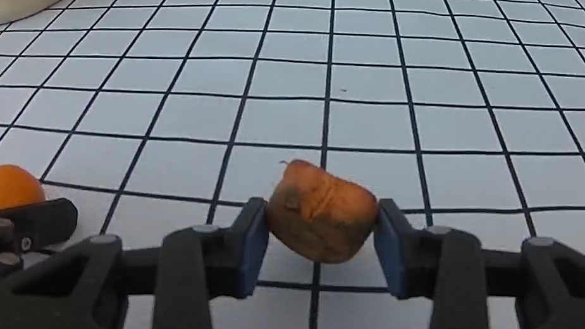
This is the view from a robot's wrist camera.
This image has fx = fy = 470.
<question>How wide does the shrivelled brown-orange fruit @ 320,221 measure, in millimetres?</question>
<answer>about 30 millimetres</answer>
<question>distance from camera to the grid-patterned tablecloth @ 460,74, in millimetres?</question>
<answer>about 291 millimetres</answer>
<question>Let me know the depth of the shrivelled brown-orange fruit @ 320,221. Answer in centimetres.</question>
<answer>about 12.6 centimetres</answer>
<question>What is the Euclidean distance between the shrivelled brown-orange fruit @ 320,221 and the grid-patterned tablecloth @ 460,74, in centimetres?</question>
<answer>about 19.3 centimetres</answer>
